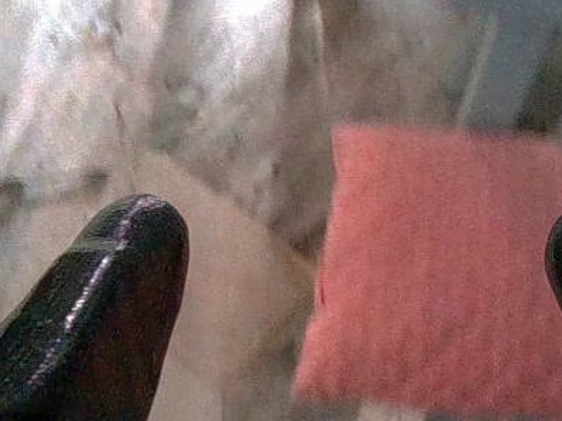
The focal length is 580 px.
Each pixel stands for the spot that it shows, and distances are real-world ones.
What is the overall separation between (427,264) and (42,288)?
14.90 inches

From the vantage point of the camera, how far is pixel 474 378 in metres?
0.394

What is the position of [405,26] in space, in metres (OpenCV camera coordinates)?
(0.236, -0.347, 1.063)

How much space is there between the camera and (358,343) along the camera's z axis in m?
0.416

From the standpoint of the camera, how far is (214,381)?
2.516 feet

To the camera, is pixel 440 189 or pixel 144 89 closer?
pixel 440 189

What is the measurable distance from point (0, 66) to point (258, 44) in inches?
17.48

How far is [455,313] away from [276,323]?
42.9 centimetres

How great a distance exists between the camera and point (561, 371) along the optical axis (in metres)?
0.383

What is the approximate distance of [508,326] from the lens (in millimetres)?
395

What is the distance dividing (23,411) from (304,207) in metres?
0.827

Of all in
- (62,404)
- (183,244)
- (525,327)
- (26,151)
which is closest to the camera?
(62,404)

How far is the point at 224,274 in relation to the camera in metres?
0.840

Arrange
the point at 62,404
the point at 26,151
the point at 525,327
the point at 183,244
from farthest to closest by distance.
the point at 26,151, the point at 525,327, the point at 183,244, the point at 62,404

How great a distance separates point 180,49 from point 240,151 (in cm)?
25.0

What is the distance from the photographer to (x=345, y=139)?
52.5cm

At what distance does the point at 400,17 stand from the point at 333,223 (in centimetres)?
72.9

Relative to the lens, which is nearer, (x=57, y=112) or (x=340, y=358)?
(x=340, y=358)

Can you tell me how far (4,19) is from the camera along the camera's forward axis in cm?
108.1

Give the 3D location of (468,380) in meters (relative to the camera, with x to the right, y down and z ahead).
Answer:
(0.131, 0.119, 0.395)

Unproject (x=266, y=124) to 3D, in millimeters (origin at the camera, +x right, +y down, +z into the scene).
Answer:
(-23, -141, 958)

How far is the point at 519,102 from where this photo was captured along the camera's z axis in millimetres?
475
